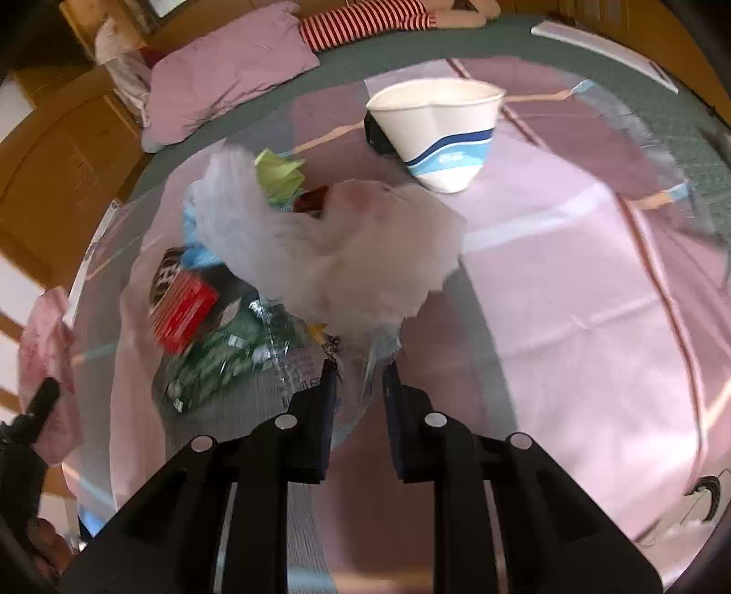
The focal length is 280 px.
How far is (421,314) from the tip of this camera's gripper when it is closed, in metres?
0.060

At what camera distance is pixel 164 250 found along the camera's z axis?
303 mm

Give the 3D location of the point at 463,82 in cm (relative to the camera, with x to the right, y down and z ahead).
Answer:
(7.0, -14.7, 14.3)

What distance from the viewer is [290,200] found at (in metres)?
0.189

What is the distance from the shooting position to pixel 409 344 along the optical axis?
6.45 inches

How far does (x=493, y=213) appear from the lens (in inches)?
7.35

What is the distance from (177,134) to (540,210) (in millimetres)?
818

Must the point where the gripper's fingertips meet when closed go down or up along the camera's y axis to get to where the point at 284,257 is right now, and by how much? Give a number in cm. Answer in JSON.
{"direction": "up", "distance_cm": 5.5}

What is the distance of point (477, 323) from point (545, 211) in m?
0.107

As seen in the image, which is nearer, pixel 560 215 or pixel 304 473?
pixel 304 473

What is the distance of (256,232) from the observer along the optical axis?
0.129m

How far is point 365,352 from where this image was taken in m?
0.125

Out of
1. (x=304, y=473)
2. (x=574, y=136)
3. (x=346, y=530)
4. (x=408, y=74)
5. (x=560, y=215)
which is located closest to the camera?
(x=304, y=473)

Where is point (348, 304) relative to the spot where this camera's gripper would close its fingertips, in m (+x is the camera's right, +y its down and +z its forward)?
(-0.007, -0.033, 0.001)

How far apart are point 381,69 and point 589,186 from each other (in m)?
0.436

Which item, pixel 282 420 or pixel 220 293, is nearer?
pixel 282 420

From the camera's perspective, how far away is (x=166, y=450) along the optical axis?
17.1cm

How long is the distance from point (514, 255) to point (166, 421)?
308 mm

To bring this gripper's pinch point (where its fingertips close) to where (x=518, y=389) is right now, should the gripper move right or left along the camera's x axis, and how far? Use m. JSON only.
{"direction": "right", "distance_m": 0.085}

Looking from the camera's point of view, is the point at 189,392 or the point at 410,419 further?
the point at 189,392

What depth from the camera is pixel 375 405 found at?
0.152 m

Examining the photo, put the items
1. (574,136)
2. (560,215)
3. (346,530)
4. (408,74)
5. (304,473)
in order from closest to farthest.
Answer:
(304,473) < (346,530) < (560,215) < (574,136) < (408,74)

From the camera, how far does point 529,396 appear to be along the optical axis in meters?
0.128

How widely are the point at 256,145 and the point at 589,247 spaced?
0.423 metres

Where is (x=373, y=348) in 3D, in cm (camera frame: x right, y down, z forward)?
(0.5, 2.4, 12.5)

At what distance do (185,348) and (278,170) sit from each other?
14.6 centimetres

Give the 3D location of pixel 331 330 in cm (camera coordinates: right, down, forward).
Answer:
(-1.4, 1.6, 12.9)
